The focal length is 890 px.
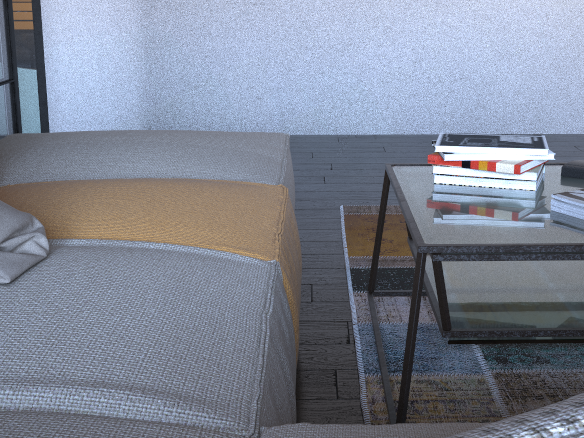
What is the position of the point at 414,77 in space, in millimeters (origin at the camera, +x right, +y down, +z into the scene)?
(718, -829, 5138)

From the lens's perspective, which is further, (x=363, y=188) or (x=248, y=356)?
(x=363, y=188)

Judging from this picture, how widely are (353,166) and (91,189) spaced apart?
7.85ft

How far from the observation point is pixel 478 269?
7.11ft

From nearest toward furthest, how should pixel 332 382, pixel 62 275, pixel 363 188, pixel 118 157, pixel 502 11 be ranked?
pixel 62 275 < pixel 332 382 < pixel 118 157 < pixel 363 188 < pixel 502 11

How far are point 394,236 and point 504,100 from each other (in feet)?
7.72

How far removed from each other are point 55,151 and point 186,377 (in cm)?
164

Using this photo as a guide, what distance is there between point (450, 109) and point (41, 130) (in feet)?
7.93

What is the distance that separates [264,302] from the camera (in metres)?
1.51

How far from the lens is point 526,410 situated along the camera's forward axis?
6.09 ft

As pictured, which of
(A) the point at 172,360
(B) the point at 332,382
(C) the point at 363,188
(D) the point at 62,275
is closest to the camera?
(A) the point at 172,360

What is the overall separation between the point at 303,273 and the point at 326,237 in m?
0.40

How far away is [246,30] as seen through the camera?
5089 mm

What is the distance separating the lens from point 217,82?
517 cm

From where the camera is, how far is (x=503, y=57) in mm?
5092

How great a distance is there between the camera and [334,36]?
16.7 ft

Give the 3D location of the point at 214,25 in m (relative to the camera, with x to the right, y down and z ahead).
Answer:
(-0.45, -1.11, 5.09)

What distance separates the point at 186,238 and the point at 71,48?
369 centimetres

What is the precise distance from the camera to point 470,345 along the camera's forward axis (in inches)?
86.2

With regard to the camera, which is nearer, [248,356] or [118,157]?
[248,356]

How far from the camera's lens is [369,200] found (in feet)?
12.0

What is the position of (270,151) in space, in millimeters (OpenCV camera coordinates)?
(-68, -216, 2827)

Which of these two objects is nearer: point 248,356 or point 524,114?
point 248,356
